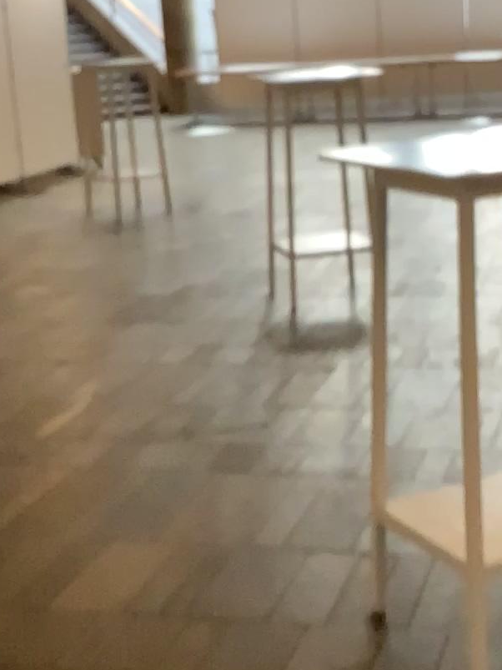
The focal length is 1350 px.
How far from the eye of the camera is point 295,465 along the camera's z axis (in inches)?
175

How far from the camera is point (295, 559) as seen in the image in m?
3.78

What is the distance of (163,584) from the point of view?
3.70 meters

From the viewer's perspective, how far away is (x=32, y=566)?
12.8 ft

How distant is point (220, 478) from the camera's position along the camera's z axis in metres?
4.40
